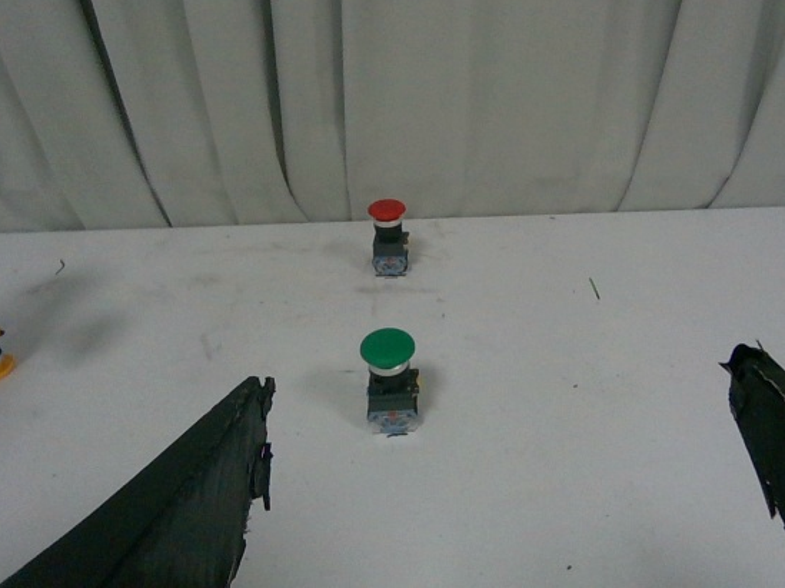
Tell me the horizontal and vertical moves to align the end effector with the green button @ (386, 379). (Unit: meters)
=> 0.040 m left and 0.204 m down
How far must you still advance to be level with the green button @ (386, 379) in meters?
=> 0.221 m
